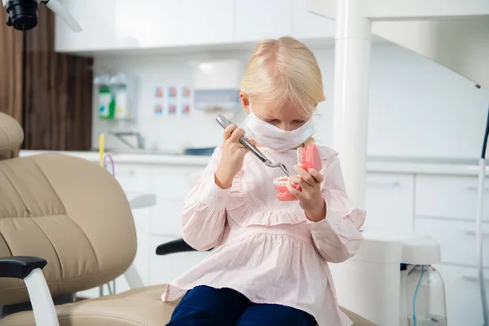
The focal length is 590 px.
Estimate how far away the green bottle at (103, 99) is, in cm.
375.6
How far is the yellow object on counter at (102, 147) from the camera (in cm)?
199.7
